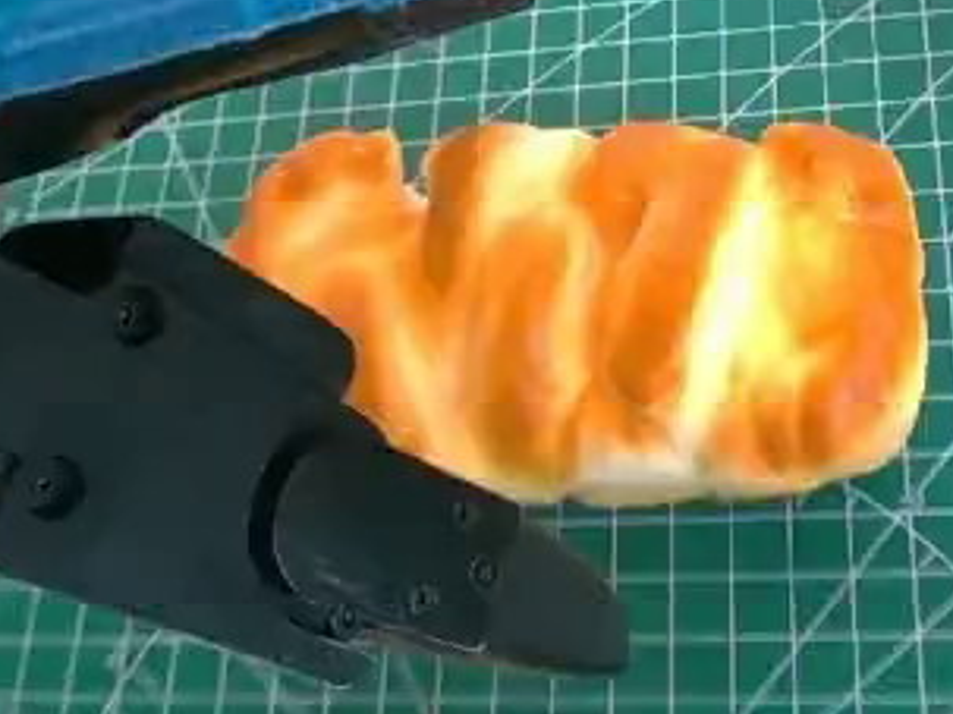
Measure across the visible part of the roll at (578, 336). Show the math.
Real size ≈ 5.3 cm
Opposite edges: (578, 130), (578, 501)
Size in the image = 501 - 130 = 371 px
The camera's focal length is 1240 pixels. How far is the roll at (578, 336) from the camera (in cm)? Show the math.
Distance = focal length · real size / size in the image = 1240 · 5.3 / 371 = 17.7 cm
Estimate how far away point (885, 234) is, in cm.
16.6
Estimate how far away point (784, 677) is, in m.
0.194
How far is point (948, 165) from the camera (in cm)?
22.5
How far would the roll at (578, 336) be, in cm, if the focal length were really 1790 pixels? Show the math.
Distance = focal length · real size / size in the image = 1790 · 5.3 / 371 = 25.6 cm
